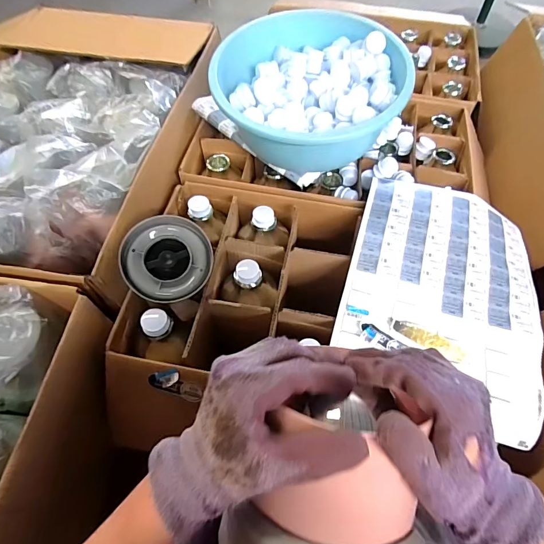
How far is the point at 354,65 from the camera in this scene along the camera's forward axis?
27.35 inches

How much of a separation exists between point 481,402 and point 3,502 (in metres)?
0.492

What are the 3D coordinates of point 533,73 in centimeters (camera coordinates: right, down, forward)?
(61.0, -46.2, 85.3)

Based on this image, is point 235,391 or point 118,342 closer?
point 235,391

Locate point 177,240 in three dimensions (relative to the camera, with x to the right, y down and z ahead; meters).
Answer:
(-0.149, -0.050, 0.615)

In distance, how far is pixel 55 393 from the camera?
0.492 metres

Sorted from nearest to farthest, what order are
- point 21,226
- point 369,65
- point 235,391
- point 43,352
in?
1. point 235,391
2. point 43,352
3. point 21,226
4. point 369,65

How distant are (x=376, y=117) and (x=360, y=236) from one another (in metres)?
0.197

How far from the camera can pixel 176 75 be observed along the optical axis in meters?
0.811

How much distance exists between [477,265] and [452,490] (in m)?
0.493

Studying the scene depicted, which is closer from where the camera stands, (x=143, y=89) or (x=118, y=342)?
(x=118, y=342)

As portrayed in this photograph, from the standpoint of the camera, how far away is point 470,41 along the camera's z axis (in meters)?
1.020

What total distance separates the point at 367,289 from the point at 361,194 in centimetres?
22.1

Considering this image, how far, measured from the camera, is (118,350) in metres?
0.600

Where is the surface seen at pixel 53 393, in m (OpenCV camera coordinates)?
(-0.272, 0.151, 0.489)

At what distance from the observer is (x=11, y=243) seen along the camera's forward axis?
0.624m

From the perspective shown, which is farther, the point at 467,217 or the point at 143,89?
the point at 143,89

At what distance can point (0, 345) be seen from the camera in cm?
50.0

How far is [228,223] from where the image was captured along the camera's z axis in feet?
2.333

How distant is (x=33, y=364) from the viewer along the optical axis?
20.86 inches

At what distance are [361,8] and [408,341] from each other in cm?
100.4

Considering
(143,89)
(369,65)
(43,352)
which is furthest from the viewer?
(143,89)

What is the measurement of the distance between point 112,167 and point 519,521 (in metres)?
0.717
